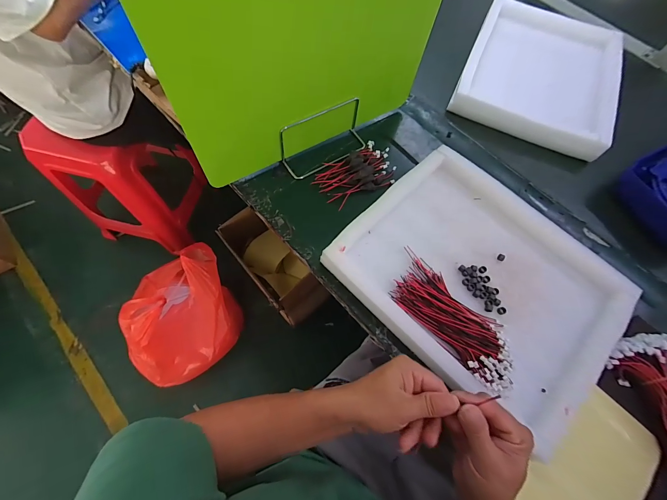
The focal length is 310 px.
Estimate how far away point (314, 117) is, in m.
0.50
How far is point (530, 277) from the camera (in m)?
0.43
